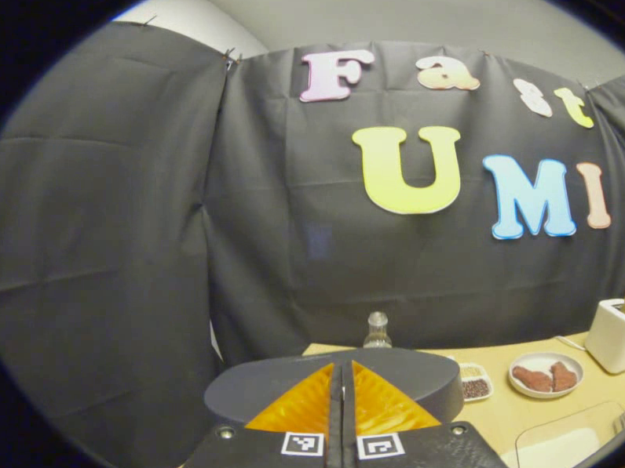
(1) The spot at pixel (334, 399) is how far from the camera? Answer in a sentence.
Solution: Looking through the camera, the spot at pixel (334, 399) is about 0.098 meters away.
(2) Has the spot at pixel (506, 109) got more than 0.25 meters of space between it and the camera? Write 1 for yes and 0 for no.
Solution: 1
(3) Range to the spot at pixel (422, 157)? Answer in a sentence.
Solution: The z-distance from the camera to the spot at pixel (422, 157) is 0.680 meters.
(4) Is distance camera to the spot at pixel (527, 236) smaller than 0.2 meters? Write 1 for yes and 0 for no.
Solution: 0
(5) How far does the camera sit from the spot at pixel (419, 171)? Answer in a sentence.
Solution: The distance from the camera to the spot at pixel (419, 171) comes out to 0.683 meters.
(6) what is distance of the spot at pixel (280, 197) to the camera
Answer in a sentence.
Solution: From where the picture was taken, the spot at pixel (280, 197) is about 0.784 meters away.
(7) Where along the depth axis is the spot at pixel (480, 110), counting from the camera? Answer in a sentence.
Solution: The distance from the camera to the spot at pixel (480, 110) is 0.624 meters.
